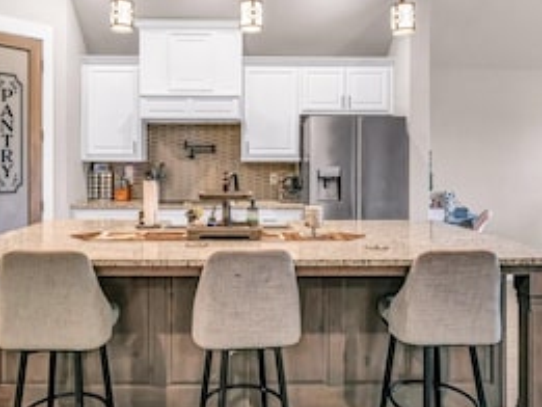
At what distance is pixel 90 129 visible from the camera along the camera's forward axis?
5676 mm

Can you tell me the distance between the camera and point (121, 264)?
7.88ft

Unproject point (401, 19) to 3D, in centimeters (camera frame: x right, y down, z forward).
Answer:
(65, -93, 307)

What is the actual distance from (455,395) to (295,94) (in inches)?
136

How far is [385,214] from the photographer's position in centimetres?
548

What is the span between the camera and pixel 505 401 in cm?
317

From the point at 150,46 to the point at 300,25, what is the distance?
1.44 meters

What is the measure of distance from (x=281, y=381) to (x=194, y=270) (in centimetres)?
56

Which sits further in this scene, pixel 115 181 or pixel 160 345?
pixel 115 181

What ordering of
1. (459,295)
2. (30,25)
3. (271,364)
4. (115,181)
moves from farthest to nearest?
1. (115,181)
2. (30,25)
3. (271,364)
4. (459,295)

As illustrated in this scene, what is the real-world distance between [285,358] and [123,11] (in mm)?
1878

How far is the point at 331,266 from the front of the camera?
8.19 ft

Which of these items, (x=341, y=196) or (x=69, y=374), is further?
(x=341, y=196)

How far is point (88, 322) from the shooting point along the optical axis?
236 cm

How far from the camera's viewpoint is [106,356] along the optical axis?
9.33 feet

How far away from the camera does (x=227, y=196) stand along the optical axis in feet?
10.6

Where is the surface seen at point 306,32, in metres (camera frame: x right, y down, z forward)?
(0.33, -1.67, 5.86)

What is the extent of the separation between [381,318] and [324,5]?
3491 millimetres

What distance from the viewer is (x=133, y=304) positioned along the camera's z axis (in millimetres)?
2897

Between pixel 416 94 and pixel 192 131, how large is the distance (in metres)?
2.17

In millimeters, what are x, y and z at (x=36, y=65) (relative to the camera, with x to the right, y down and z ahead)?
(-1947, -1144, 4871)

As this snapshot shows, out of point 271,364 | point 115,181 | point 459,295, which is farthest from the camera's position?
point 115,181

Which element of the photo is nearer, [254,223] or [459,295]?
[459,295]
